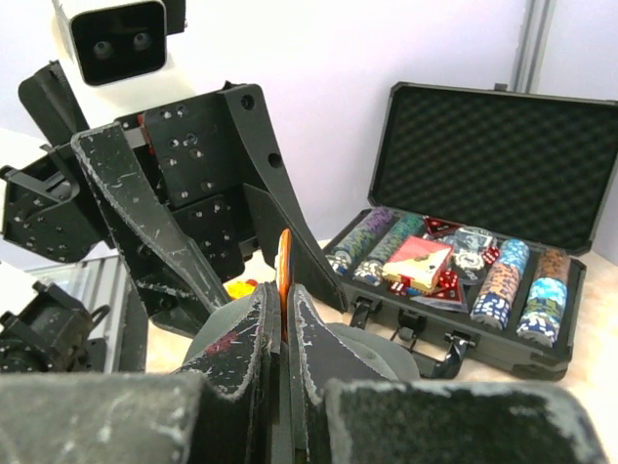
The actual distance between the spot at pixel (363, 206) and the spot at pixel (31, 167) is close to 61 cm.
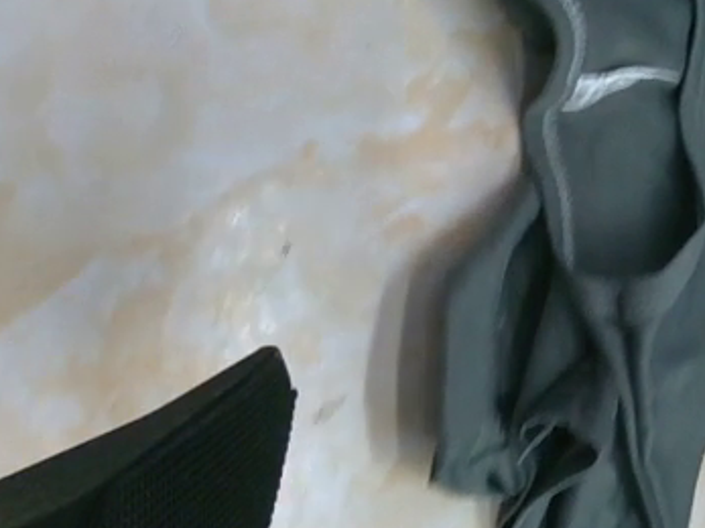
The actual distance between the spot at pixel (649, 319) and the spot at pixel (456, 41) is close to 10 cm.
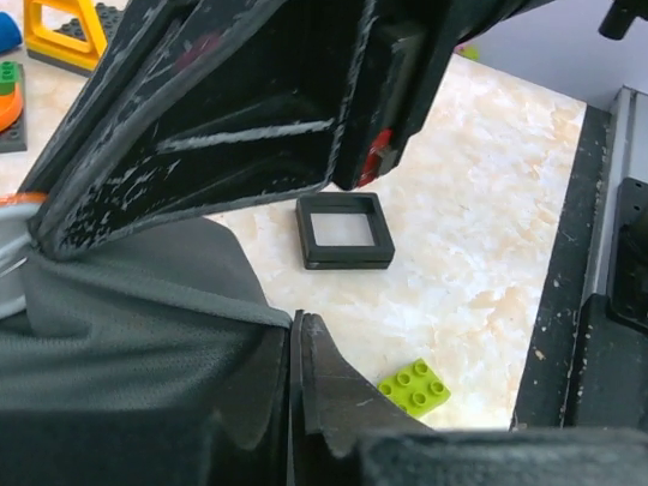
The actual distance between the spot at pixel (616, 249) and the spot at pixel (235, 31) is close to 46 cm.
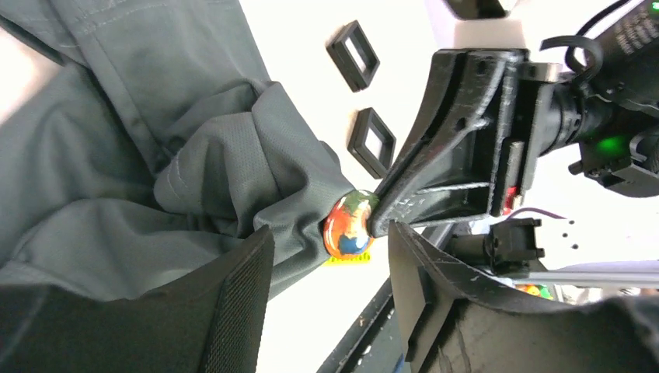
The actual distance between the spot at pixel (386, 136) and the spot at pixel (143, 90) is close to 32 cm.
